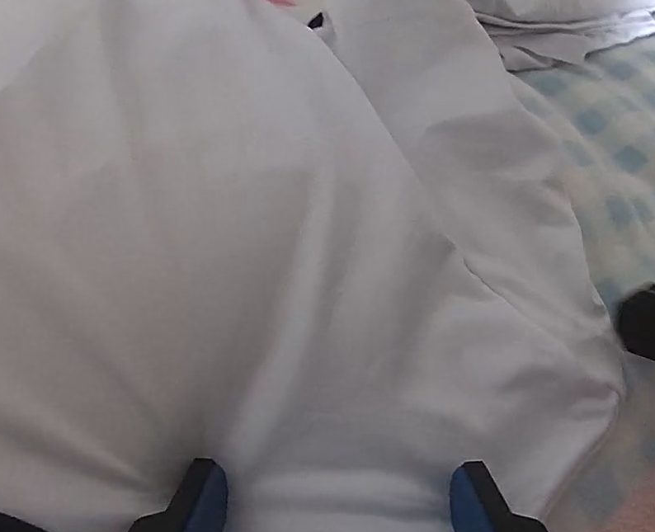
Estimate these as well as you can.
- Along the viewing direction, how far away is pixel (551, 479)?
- ~11.3 centimetres
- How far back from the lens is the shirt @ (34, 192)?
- ~11.2 centimetres
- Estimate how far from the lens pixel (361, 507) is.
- ~10.3 centimetres
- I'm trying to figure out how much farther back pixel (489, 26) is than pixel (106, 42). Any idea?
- ~8.9 centimetres
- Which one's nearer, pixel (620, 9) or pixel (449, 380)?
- Pixel (449, 380)
